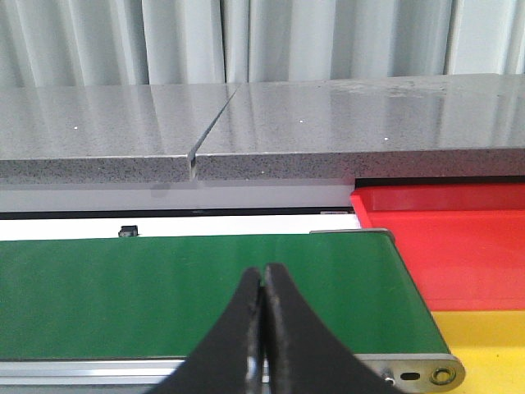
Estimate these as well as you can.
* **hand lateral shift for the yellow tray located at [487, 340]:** 18.4cm to the right
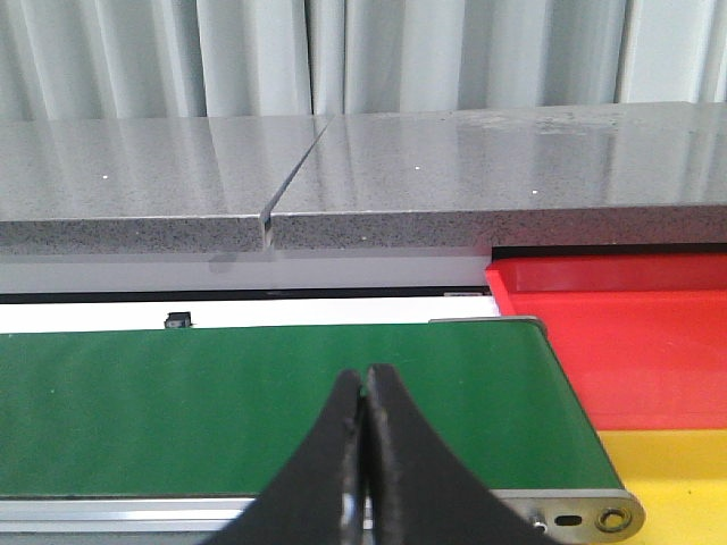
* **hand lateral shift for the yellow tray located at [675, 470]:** 18.4cm to the right
